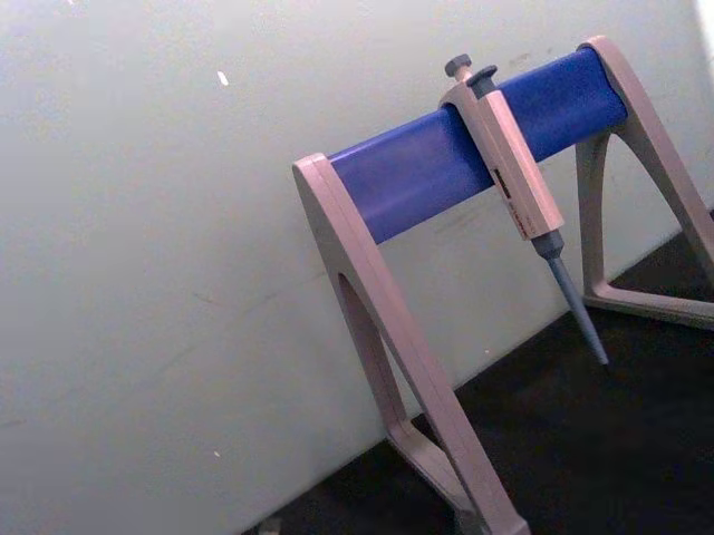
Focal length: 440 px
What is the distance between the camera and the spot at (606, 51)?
344 mm.
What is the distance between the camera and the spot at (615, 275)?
572 mm.
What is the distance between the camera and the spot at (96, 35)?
365 mm.
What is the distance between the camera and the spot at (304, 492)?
456 mm.
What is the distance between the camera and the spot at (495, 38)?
505 mm.
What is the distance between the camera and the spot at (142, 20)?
376 mm.
